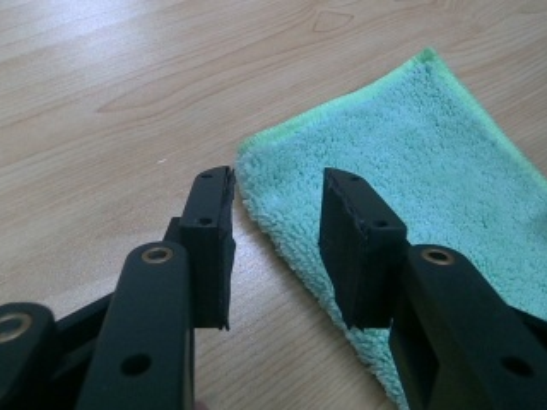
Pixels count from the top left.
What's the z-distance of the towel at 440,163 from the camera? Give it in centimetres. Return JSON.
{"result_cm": 17.6}
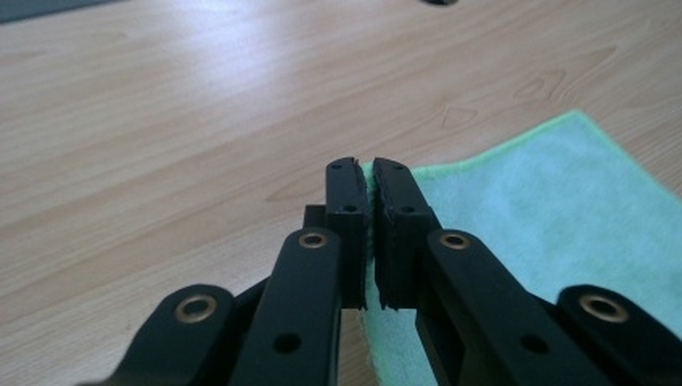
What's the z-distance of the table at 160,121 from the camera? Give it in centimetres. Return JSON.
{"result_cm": 21.1}
